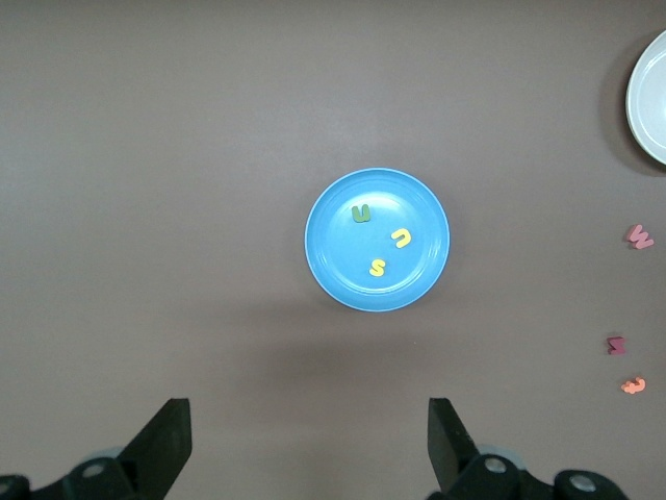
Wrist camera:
How far away does the blue plate at pixel column 329, row 255 sit from the point where this was shot? Tell me briefly. Roughly 57.2 cm.
Which of the point at column 188, row 415 and the point at column 590, row 56 is at the greater distance from the camera? Answer in a sentence. The point at column 590, row 56 is further.
Is the point at column 318, row 31 less than 30 cm out from the lens? Yes or no? No.
